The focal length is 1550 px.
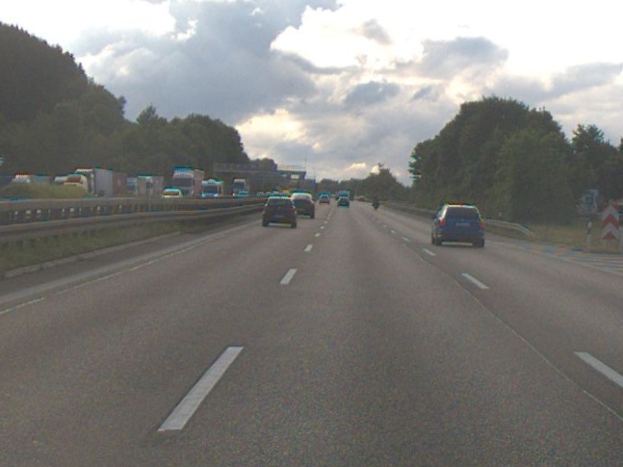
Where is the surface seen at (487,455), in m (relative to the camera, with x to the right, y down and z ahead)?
(1.07, 1.28, 9.41)

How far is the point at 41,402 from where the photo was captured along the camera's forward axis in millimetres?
11774

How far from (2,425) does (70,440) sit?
2.56 feet

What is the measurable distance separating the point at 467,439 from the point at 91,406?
3017mm

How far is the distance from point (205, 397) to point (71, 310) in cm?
898

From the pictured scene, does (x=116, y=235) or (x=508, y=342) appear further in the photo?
(x=116, y=235)

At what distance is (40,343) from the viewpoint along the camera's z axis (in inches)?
643

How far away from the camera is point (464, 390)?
12.7 meters

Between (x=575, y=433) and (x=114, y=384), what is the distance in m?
4.22

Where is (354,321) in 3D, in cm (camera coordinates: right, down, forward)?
(55, 106, 1975)

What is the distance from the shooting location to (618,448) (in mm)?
9682

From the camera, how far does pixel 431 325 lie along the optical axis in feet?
62.6

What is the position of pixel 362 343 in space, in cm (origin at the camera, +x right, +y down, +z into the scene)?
(55, 112, 1666)

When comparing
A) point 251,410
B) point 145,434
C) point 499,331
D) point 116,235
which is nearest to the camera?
point 145,434

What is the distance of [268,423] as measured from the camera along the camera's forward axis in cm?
1072

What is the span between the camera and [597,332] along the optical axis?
18.5 meters

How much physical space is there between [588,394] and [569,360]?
270 centimetres

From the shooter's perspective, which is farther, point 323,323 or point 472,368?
point 323,323

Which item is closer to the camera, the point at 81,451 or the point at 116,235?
the point at 81,451

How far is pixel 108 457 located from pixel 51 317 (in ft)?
34.0

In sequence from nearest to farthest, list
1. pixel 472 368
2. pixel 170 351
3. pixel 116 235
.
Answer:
pixel 472 368 → pixel 170 351 → pixel 116 235

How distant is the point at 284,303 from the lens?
74.2 feet

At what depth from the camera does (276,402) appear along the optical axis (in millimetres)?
11710
